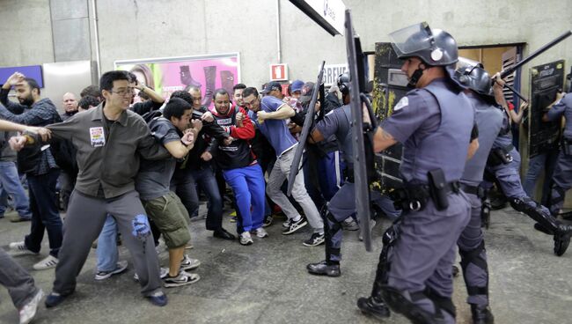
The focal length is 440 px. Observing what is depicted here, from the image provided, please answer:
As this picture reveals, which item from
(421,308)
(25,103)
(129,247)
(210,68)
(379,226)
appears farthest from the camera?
(210,68)

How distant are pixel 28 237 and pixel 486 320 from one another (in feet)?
14.6

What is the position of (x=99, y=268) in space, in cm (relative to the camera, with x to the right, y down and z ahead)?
(-172, 98, 408)

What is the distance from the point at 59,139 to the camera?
11.4 feet

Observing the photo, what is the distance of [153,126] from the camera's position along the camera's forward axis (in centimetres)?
361

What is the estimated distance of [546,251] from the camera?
14.7 feet

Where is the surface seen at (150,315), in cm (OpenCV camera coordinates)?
(-103, 116, 333)

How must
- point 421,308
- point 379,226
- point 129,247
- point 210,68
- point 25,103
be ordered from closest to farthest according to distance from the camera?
1. point 421,308
2. point 129,247
3. point 25,103
4. point 379,226
5. point 210,68

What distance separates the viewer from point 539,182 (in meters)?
6.40

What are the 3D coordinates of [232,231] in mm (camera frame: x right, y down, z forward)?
(-664, 873, 5500)

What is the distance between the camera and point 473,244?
10.1ft

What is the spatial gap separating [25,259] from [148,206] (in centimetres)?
201

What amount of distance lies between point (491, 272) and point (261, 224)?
2.50m

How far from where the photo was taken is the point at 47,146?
3938mm

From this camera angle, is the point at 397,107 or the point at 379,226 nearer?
the point at 397,107

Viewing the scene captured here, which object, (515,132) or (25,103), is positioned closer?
(25,103)

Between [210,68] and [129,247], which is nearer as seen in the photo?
[129,247]

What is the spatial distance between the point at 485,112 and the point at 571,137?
2677 mm

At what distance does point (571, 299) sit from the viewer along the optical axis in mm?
3408

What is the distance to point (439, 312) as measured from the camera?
2.43m

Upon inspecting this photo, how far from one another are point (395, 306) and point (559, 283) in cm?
218

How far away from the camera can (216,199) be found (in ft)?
16.4

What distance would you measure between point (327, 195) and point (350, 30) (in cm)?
360
